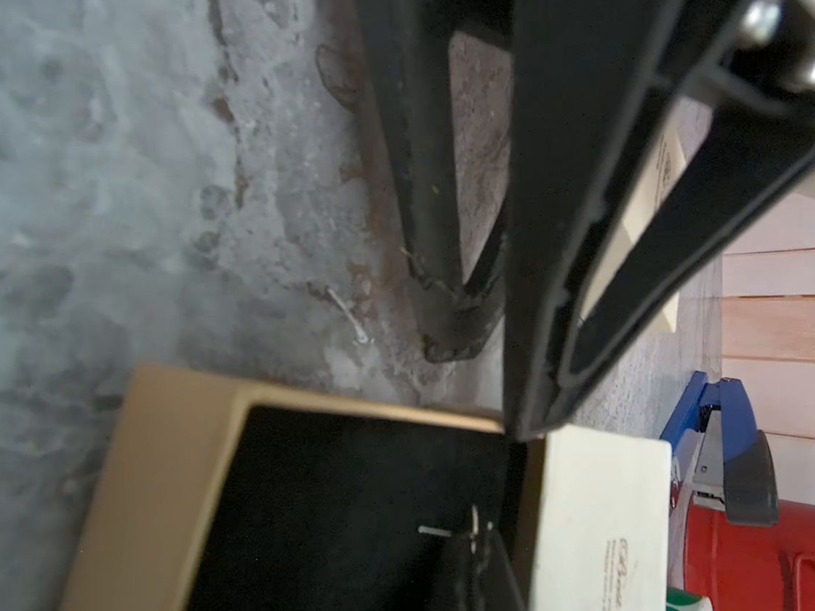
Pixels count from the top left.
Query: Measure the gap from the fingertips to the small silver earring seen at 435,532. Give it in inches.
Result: around 0.5 in
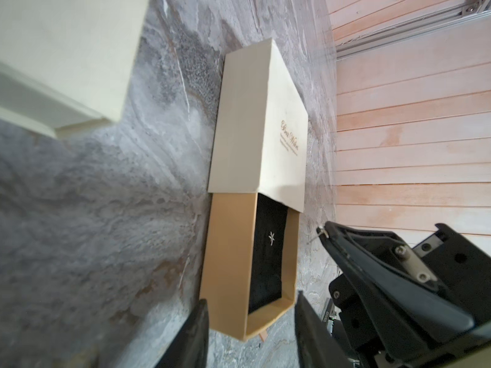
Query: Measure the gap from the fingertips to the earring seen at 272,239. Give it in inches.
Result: around 2.7 in
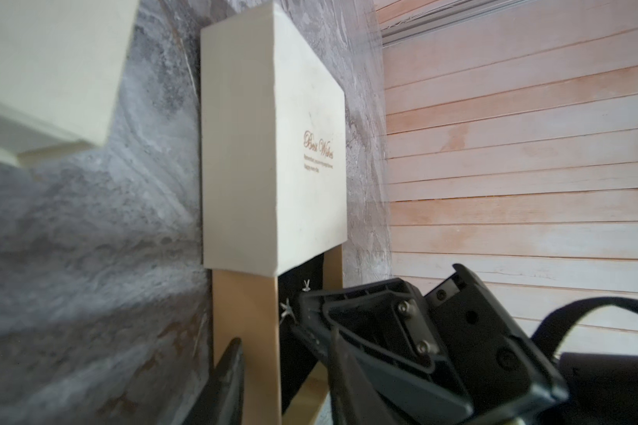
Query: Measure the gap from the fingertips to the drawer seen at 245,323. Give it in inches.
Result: around 0.7 in
